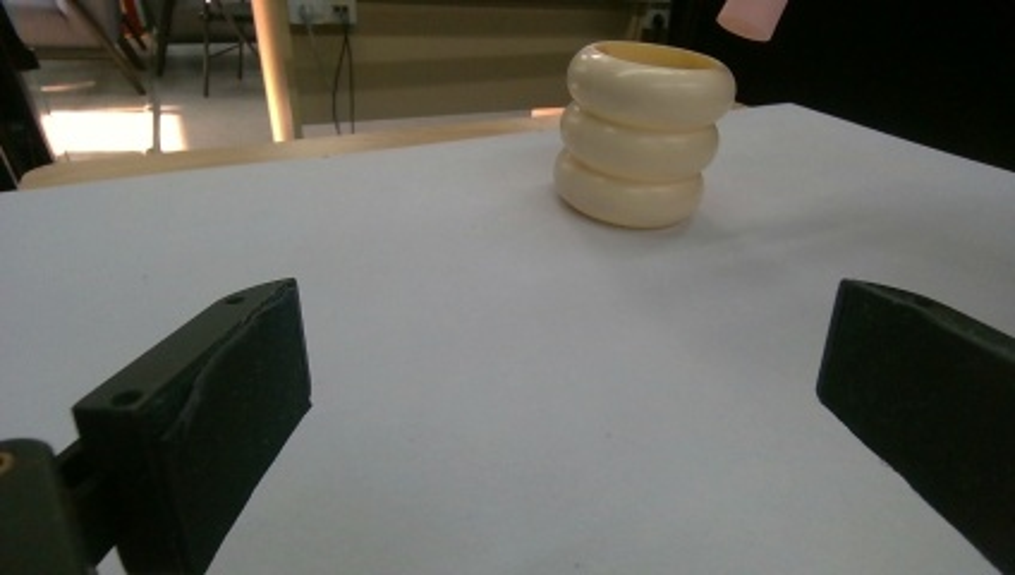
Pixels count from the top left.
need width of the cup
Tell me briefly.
It measures about 0.098 m.
